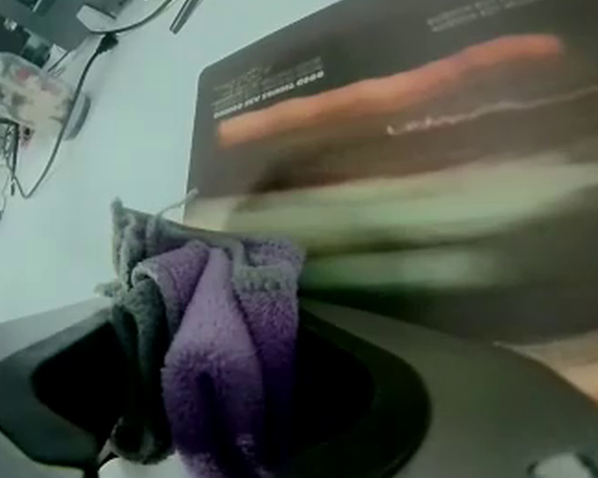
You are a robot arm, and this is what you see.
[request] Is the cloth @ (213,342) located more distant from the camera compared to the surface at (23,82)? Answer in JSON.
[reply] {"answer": false}
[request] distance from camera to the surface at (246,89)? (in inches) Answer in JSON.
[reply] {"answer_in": 5.6}
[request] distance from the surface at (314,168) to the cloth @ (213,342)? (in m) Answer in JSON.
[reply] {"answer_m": 0.080}
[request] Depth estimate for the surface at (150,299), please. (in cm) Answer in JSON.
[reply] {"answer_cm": 7.8}
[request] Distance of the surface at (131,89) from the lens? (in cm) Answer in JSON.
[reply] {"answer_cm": 21.1}
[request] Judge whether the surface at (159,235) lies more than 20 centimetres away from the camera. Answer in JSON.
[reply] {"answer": false}
